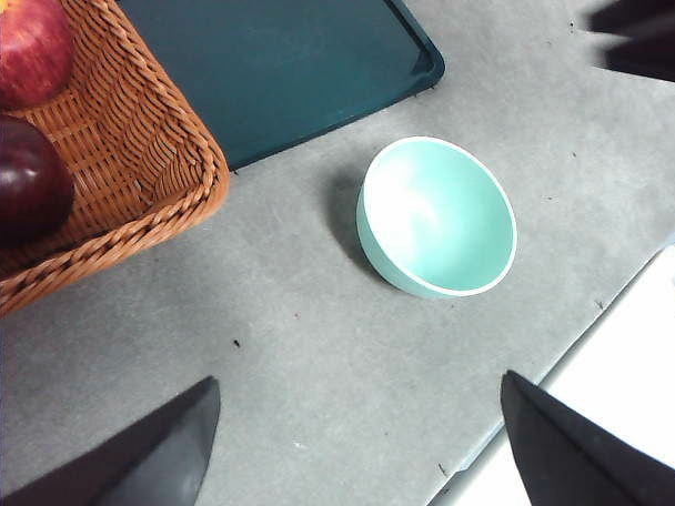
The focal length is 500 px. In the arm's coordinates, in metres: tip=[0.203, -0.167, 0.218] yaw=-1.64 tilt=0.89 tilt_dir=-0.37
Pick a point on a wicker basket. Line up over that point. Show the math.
Wicker basket: at (142, 167)
Going straight down, the gripper lands at: (246, 469)
Error right in the image ≈ -0.085 m
Error up in the image ≈ 0.169 m
Image right, in the arm's axes = (cos(yaw), sin(yaw)) = (cos(-1.64), sin(-1.64)) = (-0.069, -0.998)
Image up, in the arm's axes = (-sin(yaw), cos(yaw)) = (0.998, -0.069)
Move = error right * image right + error up * image up = -0.085 * (-0.069, -0.998) + 0.169 * (0.998, -0.069) = (0.175, 0.073) m
Goal = tip + move = (0.203, -0.167) + (0.175, 0.073) = (0.378, -0.094) m
Length of the move = sqrt(0.175^2 + 0.073^2) = 0.190 m
Already lined up (within 0.02 m)? 0.190 >= 0.02, so no
